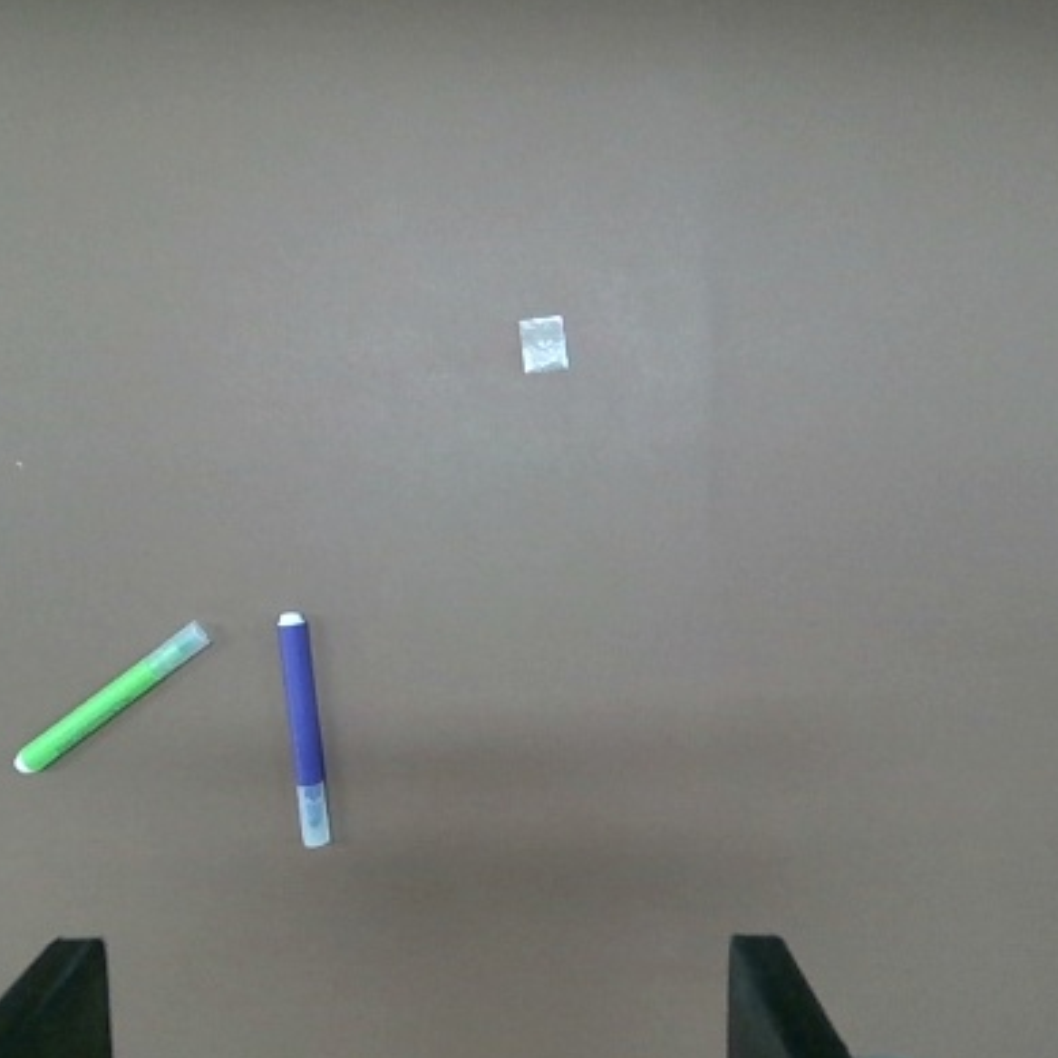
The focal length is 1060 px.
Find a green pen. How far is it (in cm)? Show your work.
Pixel: (142, 675)
Opposite edges: (20, 768), (205, 629)
Size in pixels = √((205 - 20)² + (768 - 629)²) = 231 px
Actual size ≈ 13.2 cm
Distance = focal length · actual size / size in pixels = 1060 · 13.2 / 231 = 60.6 cm
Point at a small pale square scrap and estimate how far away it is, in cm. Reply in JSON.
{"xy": [542, 333], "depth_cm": 58.2}
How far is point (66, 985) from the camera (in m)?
0.14
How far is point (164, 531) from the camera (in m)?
0.60
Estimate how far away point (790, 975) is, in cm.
13.6
